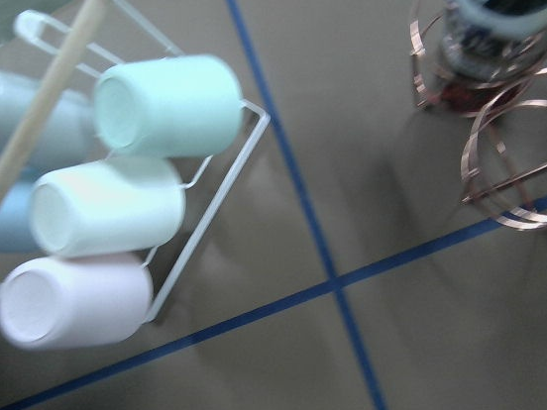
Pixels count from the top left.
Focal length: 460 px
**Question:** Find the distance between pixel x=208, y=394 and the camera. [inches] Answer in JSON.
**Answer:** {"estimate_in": 16.5}

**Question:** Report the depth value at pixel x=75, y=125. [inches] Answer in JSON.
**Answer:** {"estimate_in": 15.6}

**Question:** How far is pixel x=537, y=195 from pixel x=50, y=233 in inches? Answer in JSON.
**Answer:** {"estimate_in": 14.0}

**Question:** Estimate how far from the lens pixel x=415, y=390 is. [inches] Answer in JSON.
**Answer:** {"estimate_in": 14.3}

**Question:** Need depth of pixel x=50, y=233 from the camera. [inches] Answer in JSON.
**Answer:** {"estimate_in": 12.0}

